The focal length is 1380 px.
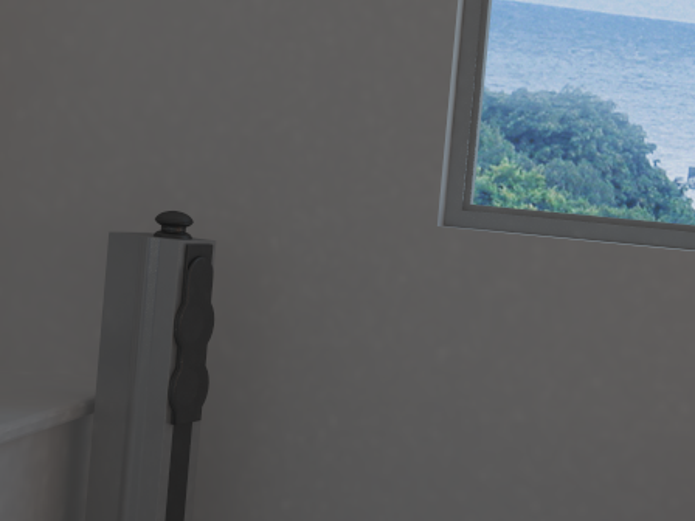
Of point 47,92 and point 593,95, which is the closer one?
point 593,95

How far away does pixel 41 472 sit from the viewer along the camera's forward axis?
145 inches

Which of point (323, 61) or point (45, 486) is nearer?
point (45, 486)

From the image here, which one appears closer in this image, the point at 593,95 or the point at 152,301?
the point at 152,301

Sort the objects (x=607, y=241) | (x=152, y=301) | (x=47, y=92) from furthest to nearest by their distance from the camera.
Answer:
1. (x=47, y=92)
2. (x=607, y=241)
3. (x=152, y=301)

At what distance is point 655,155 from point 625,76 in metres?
0.24

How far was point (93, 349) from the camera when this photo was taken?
419cm

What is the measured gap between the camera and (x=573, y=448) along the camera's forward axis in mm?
3853

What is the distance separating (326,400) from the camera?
158 inches

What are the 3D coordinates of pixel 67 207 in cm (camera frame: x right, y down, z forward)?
(-84, -16, 419)

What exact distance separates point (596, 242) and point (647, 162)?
0.30 metres

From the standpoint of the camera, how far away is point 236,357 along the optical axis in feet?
13.4

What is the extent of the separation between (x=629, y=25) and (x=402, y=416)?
4.26 ft

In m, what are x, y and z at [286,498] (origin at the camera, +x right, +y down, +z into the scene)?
(-0.18, 0.70, 4.06)

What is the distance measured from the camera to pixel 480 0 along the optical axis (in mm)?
3969

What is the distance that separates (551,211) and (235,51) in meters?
1.04

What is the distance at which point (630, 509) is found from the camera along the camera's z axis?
3.82 meters

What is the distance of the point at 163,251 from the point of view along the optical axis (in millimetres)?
3639

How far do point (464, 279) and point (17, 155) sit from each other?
141 cm

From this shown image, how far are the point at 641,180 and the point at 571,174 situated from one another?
201mm

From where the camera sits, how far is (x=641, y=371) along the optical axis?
380 centimetres

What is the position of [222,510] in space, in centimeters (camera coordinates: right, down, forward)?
(-37, 74, 411)

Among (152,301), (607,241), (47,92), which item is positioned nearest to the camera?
(152,301)
